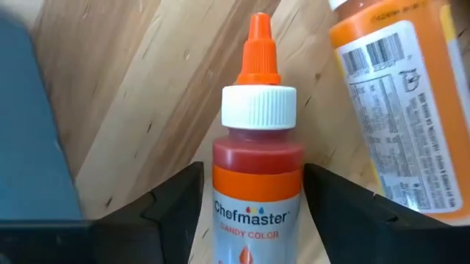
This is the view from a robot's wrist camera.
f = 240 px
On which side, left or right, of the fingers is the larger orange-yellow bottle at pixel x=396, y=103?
I'm going with right.
